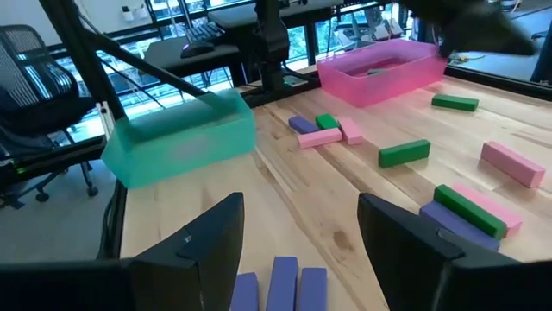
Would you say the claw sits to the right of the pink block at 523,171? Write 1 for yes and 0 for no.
0
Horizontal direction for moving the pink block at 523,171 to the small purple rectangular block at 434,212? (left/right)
Left.
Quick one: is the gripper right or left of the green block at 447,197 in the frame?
Left.
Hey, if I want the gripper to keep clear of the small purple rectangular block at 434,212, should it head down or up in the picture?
Up.
